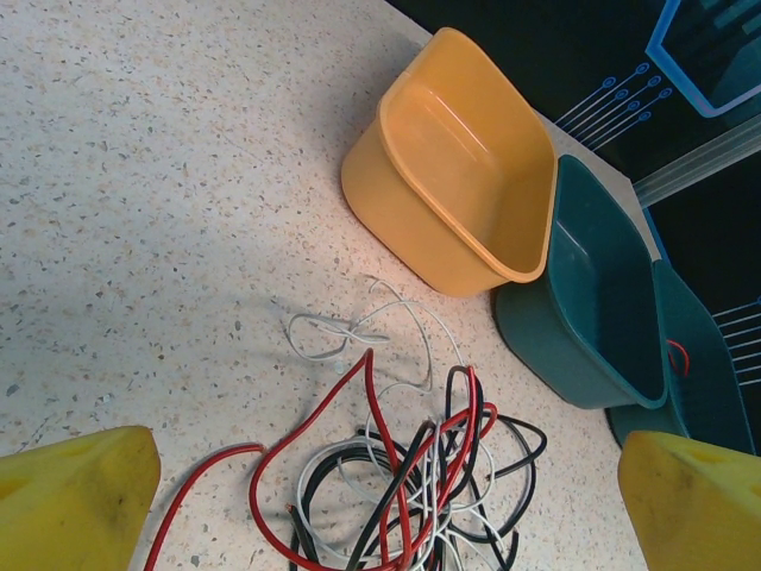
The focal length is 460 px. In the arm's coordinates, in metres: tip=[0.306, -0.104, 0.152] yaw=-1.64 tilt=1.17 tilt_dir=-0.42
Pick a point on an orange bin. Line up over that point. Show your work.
Orange bin: pixel (450, 173)
Going straight down, the gripper lands at: (170, 513)
Offset right in the picture ≈ 0.177 m
Offset up in the picture ≈ 0.299 m
Picture right, in the arm's axes = (cos(yaw), sin(yaw)) = (cos(-1.64), sin(-1.64)) = (-0.069, -0.998)
Picture up, in the arm's axes = (-sin(yaw), cos(yaw)) = (0.998, -0.069)
Move = offset right * picture right + offset up * picture up = 0.177 * (-0.069, -0.998) + 0.299 * (0.998, -0.069) = (0.286, -0.197) m
Target = tip + move = (0.306, -0.104) + (0.286, -0.197) = (0.592, -0.301) m
Length of the move = sqrt(0.286^2 + (-0.197)^2) = 0.347 m
Lined up to begin with (within 0.02 m)? 0.347 >= 0.02, so no
